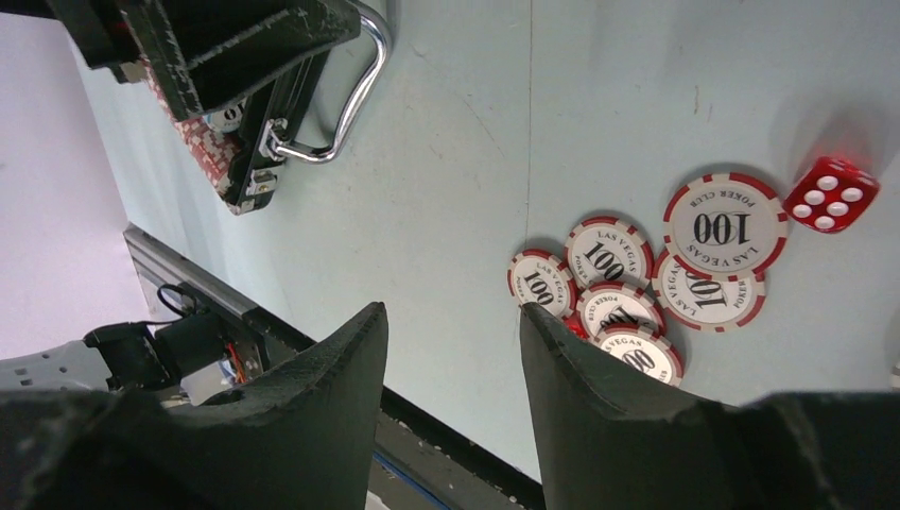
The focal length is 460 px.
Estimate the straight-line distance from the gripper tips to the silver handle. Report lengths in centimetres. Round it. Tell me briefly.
Roughly 20 centimetres.
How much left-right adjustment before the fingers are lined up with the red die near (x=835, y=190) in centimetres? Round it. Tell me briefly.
Around 11 centimetres right.
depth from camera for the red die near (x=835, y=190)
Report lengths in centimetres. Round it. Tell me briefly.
Close to 13 centimetres.
